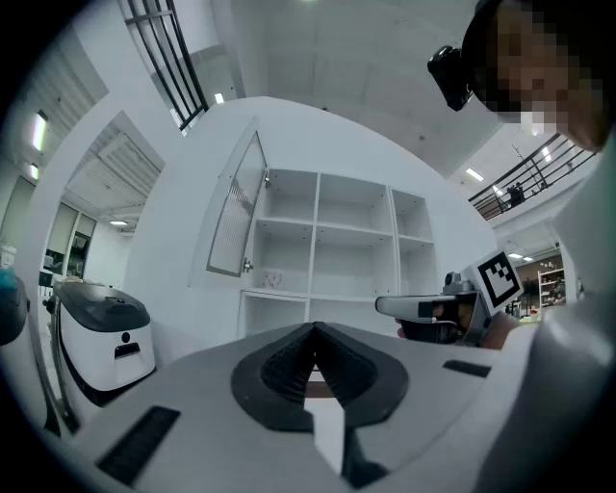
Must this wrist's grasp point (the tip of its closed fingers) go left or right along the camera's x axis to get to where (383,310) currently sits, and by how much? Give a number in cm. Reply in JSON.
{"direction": "right", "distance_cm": 8.8}

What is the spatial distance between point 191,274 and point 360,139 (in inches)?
63.67

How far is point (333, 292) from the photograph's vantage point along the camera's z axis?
792mm

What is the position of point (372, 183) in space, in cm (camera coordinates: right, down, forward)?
(34.3, -35.9, 73.8)

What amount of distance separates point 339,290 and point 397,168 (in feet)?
3.86

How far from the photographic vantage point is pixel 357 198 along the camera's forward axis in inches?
34.66

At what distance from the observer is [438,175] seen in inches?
45.66

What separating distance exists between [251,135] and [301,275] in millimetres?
703

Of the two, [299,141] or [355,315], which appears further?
[299,141]

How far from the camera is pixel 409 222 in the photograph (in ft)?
2.84

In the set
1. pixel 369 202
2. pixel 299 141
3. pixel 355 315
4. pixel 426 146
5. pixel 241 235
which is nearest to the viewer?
pixel 241 235

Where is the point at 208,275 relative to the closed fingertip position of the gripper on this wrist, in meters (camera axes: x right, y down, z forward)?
(-0.273, 0.020, 0.219)

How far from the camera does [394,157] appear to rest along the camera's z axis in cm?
114.4

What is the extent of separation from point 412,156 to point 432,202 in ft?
1.92

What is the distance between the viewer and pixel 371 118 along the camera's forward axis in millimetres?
2786

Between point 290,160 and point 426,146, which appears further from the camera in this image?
point 426,146

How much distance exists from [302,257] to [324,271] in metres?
0.15

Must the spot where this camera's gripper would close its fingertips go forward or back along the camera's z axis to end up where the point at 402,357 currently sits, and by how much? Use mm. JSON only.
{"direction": "back", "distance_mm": 59}

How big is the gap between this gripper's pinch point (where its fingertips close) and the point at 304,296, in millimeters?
465

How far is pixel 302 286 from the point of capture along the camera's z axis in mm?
785

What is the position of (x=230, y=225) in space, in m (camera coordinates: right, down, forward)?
(-0.255, -0.070, 0.426)

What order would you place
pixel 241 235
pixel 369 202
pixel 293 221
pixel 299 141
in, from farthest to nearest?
pixel 299 141 → pixel 369 202 → pixel 293 221 → pixel 241 235

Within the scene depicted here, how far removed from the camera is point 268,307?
29.25 inches

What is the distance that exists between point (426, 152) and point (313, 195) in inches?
187.78

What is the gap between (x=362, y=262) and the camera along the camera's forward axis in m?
0.84

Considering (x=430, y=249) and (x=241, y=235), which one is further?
(x=430, y=249)

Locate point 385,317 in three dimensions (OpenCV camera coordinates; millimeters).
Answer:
(443, 413, 757)
